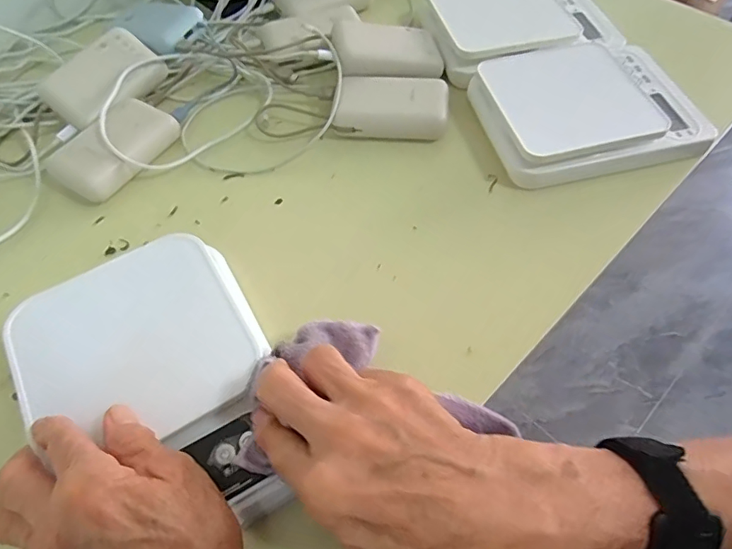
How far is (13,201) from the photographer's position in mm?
417

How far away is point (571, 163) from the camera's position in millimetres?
393

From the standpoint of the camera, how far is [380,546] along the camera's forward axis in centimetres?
20.9

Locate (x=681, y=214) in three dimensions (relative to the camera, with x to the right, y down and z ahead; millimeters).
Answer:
(830, -157, 1297)

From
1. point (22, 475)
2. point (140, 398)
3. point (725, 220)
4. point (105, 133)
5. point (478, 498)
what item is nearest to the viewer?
point (478, 498)

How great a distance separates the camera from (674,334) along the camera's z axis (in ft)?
3.682

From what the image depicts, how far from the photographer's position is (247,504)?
268 millimetres

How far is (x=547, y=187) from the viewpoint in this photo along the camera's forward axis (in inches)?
15.89

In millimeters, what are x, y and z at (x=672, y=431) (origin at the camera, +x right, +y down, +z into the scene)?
(613, 315, 987)

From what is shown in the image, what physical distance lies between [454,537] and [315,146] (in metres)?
0.333

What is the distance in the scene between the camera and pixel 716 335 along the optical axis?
1.121m

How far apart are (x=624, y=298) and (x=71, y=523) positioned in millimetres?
1219

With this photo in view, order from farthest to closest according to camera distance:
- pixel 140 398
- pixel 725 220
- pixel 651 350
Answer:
pixel 725 220 → pixel 651 350 → pixel 140 398

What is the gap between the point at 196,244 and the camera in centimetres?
34.5

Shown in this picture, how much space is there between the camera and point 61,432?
0.833ft

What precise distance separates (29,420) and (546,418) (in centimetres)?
95.7

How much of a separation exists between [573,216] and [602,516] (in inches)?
10.41

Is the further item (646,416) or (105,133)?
(646,416)

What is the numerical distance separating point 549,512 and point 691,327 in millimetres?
1143

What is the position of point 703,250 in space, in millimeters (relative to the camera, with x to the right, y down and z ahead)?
(846, -61, 1236)

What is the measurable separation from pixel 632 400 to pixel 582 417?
11.5 cm

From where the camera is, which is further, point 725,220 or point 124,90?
point 725,220

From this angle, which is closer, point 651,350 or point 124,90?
point 124,90
